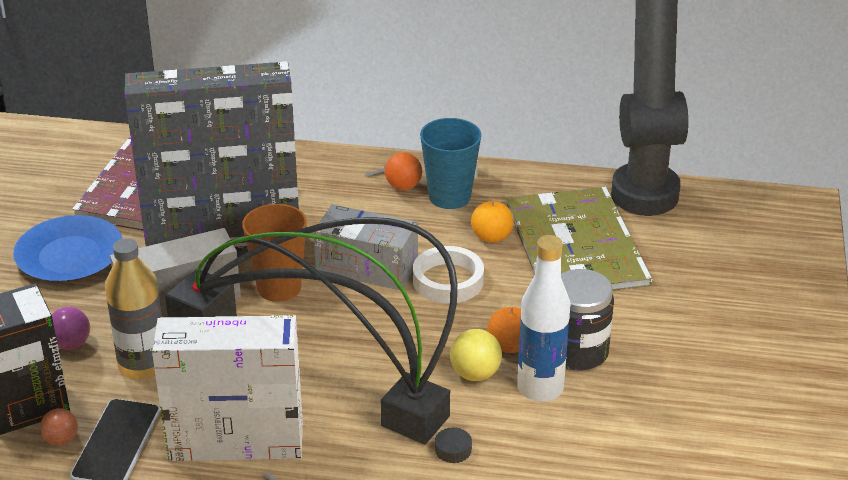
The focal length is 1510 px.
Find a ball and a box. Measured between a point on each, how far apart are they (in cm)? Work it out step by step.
Ball: pixel (403, 171), depth ≈ 224.8 cm
Box: pixel (229, 387), depth ≈ 176.2 cm
Offset in the image plane ≈ 33.7 cm
Depth offset = 224.8 − 176.2 = 48.6 cm
Straight-line distance = √(offset in the image plane² + depth offset²) = √(33.7² + 48.6²) = 59.1 cm
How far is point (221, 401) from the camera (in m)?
1.775
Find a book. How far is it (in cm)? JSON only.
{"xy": [581, 234], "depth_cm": 217.7}
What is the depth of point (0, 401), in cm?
183.8
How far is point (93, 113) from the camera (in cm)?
390.5
